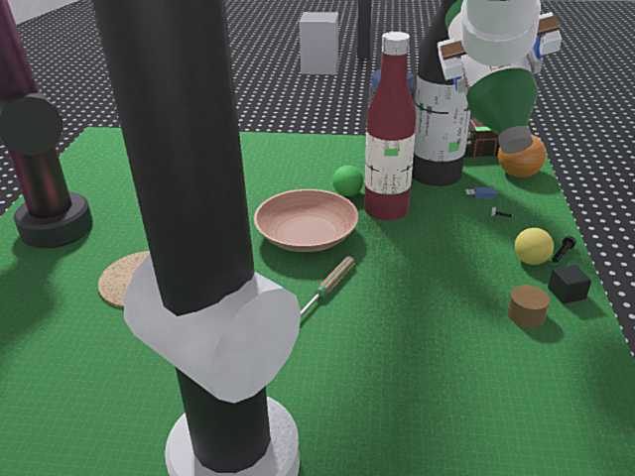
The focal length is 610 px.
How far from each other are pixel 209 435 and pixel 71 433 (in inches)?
6.78

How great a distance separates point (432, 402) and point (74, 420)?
321mm

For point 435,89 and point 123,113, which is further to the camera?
point 435,89

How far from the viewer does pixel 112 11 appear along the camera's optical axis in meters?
0.269

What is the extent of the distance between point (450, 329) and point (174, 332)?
1.136 feet

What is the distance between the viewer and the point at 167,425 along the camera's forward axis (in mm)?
541

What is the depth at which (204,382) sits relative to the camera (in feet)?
1.215

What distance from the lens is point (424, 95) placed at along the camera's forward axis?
0.813 meters

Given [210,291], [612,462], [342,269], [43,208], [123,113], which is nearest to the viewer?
[123,113]

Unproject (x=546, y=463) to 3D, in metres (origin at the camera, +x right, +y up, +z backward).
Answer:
(0.188, -0.185, -0.504)

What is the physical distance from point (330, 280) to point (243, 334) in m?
0.319

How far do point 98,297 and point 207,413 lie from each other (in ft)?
1.040

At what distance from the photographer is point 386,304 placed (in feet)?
2.191

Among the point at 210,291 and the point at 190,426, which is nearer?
the point at 210,291

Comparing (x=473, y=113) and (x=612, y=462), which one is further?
(x=473, y=113)

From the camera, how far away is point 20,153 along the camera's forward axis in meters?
0.689

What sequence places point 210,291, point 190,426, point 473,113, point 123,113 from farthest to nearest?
point 473,113, point 190,426, point 210,291, point 123,113

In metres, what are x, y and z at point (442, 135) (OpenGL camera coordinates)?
(0.168, 0.139, -0.829)

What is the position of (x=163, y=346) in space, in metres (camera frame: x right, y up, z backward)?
(-0.097, -0.069, -0.387)

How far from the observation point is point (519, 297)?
0.636m

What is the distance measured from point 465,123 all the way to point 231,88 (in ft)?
1.895

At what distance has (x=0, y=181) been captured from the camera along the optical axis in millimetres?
2609

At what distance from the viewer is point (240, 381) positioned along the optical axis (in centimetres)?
38.7
